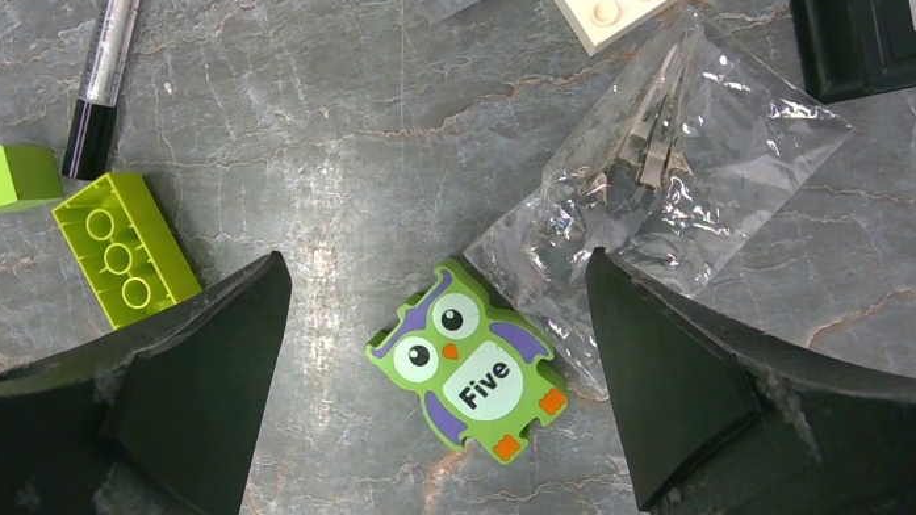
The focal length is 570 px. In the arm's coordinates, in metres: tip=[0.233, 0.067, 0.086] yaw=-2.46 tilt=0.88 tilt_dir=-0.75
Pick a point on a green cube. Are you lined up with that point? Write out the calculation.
Green cube: at (5, 174)
Where the gripper would land, going straight down: (469, 241)
Error right in the image ≈ -0.192 m
Error up in the image ≈ 0.027 m
Image right, in the arm's axes = (cos(yaw), sin(yaw)) = (cos(-2.46), sin(-2.46)) = (-0.777, -0.630)
Image up, in the arm's axes = (-sin(yaw), cos(yaw)) = (0.630, -0.777)
Move = error right * image right + error up * image up = -0.192 * (-0.777, -0.630) + 0.027 * (0.630, -0.777) = (0.166, 0.100) m
Goal = tip + move = (0.233, 0.067) + (0.166, 0.100) = (0.399, 0.167) m
Length of the move = sqrt(0.166^2 + 0.100^2) = 0.194 m
Lined up (within 0.02 m)? 0.194 >= 0.02, so no
